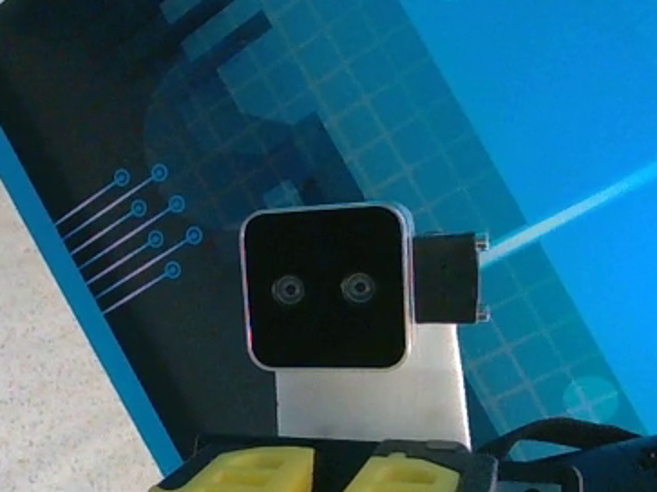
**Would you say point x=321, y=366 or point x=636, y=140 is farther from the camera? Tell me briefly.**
Point x=636, y=140 sits farther back.

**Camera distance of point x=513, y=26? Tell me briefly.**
The camera is 63.6 centimetres from point x=513, y=26.

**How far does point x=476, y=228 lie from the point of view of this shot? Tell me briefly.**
65.1 centimetres, roughly.

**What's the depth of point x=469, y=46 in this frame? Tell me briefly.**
Roughly 64.4 centimetres.

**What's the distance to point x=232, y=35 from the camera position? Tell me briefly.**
Its depth is about 68.8 centimetres.

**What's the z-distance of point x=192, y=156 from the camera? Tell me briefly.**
It's 70.5 centimetres away.

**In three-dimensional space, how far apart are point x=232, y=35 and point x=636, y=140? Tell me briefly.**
About 36.7 centimetres.

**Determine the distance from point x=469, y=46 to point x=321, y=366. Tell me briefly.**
Around 51.9 centimetres, point to point.

